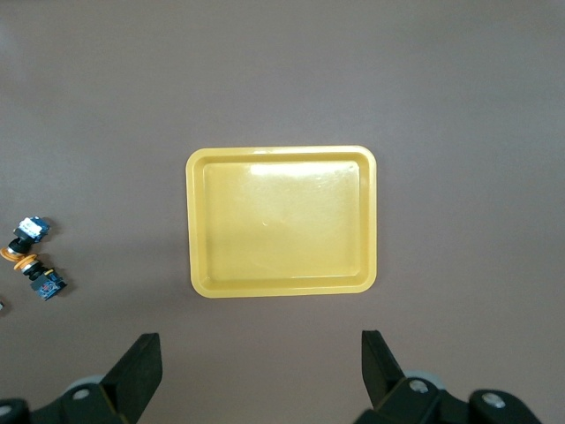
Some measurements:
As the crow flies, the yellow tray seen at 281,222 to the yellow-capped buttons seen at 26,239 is 17 in.
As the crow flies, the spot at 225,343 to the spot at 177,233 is 9 in.
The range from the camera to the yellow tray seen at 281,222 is 25 in.
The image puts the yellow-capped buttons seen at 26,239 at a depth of 23 in.
